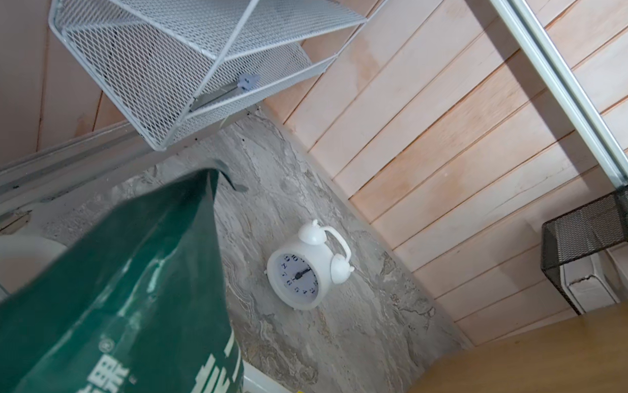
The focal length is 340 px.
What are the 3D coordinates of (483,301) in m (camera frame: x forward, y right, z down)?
(0.630, 0.336, 0.194)

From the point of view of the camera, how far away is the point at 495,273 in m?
0.598

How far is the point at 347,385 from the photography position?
44.5 cm

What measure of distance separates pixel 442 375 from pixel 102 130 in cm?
56.2

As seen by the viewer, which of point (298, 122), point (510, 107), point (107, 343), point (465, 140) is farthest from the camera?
point (298, 122)

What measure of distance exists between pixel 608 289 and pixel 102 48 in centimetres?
61.3

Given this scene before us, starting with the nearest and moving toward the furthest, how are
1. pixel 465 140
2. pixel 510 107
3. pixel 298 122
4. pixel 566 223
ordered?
pixel 566 223
pixel 510 107
pixel 465 140
pixel 298 122

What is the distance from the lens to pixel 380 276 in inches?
23.33

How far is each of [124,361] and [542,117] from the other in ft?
1.851

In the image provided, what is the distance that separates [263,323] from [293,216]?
17.2 centimetres

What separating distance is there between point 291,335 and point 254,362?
0.195ft

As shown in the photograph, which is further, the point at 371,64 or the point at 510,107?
the point at 371,64

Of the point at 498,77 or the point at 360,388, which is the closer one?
the point at 360,388

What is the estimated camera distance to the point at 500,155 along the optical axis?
52.1 cm

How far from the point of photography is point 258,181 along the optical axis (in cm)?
54.2

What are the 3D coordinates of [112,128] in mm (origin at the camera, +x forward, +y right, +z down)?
(488, -258, -80)

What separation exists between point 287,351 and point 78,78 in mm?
363

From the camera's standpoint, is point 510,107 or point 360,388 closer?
point 360,388

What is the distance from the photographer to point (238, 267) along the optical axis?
449 mm

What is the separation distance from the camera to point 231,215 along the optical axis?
0.484 meters

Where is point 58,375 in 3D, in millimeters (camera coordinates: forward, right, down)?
(76, -53, 36)

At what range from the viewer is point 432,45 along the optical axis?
509 mm

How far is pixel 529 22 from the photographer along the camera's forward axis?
42.1 cm
